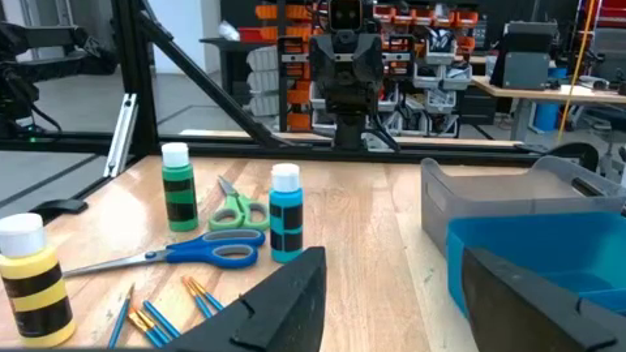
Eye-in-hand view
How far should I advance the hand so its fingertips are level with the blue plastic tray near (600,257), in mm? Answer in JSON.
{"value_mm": 283}
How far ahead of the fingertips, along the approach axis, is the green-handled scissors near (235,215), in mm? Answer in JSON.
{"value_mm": 387}
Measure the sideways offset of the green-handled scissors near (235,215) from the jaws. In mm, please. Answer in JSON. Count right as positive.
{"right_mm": -156}
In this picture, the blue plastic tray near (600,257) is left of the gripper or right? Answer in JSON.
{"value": "right"}
